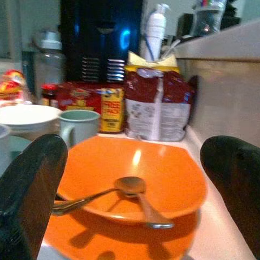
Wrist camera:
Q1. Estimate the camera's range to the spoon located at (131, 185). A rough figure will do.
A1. 30 centimetres

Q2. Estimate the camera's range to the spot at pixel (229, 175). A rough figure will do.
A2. 8 centimetres

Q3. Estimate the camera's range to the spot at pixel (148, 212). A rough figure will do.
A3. 19 centimetres

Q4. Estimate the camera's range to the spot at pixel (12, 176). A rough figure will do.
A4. 6 centimetres

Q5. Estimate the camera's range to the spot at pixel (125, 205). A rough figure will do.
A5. 28 centimetres

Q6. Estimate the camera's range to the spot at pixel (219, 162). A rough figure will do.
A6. 9 centimetres

